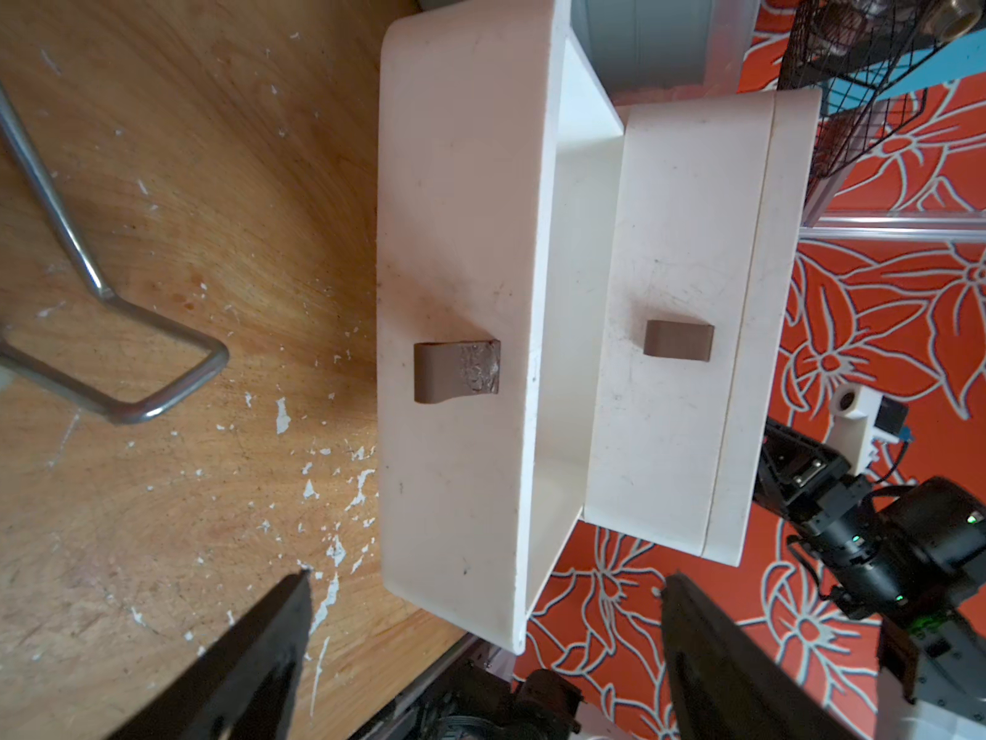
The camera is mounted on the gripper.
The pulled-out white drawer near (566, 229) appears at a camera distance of 273 mm.
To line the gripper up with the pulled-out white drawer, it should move 58 mm right and 36 mm up.
